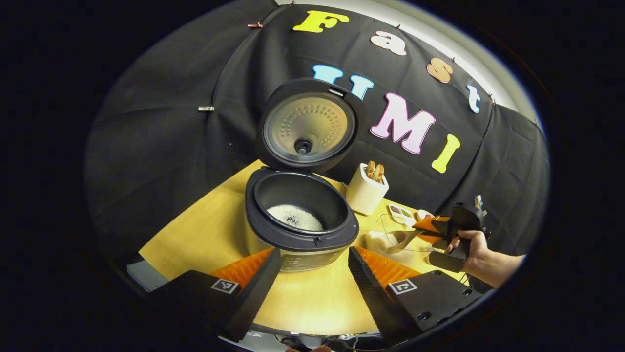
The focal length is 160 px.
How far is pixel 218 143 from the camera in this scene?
77.8 cm

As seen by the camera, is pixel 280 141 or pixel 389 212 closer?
pixel 280 141

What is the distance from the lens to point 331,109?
0.29 meters

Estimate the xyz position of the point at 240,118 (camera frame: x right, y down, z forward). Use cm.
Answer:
(-39.7, -37.7, 73.6)

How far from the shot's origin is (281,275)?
27.7 cm

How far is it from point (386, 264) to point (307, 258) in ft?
0.55

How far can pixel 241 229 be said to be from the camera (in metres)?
0.36

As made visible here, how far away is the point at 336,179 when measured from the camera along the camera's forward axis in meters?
0.89

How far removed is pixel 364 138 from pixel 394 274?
2.617ft

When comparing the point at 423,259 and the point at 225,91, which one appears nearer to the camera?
the point at 423,259

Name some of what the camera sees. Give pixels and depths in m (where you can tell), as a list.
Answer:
- rice cooker (300, 220): 0.392 m
- spoon (403, 239)
- toaster (366, 190): 0.562 m

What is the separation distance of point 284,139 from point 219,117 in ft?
2.15

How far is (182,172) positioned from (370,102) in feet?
3.60

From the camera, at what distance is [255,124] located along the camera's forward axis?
771 mm

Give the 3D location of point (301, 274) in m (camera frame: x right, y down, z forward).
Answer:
(-0.026, 0.248, 0.295)

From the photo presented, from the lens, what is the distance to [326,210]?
395mm

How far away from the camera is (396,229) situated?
1.904 feet

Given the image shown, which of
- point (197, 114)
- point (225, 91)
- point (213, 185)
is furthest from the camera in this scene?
point (213, 185)
